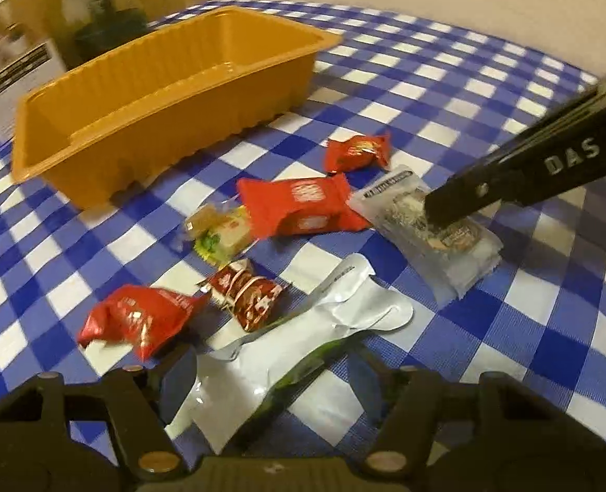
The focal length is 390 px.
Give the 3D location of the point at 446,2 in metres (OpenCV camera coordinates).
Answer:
(0.216, -0.355, 0.461)

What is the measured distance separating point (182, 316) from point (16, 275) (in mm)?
166

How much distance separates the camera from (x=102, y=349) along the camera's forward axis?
18.9 cm

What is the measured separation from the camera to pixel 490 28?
44.7cm

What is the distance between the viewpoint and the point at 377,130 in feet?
0.981

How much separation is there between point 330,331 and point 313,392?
2.9 centimetres

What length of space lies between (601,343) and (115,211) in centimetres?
33.0

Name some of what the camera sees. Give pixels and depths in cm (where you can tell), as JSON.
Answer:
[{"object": "empty orange plastic tray", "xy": [159, 99]}, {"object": "white-and-green packet", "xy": [310, 349], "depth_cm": 16.3}, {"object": "glass jar", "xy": [104, 0]}, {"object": "white carton", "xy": [8, 47], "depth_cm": 34.1}, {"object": "clear packet", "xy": [435, 234]}]

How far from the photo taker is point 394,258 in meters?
0.212

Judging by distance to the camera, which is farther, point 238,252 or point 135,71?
point 135,71

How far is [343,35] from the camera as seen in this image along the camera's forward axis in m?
0.464

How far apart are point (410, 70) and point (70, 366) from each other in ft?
1.326

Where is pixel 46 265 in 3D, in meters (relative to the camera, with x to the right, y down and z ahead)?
(-0.184, 0.013, 0.237)

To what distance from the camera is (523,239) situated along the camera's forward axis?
0.211 m

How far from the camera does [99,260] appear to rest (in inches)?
9.30

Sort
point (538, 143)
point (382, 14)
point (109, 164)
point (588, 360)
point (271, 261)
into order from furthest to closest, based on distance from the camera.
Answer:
point (382, 14)
point (109, 164)
point (271, 261)
point (588, 360)
point (538, 143)

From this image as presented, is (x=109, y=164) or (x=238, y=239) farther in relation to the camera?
(x=109, y=164)

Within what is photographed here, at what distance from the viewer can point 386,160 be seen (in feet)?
0.847
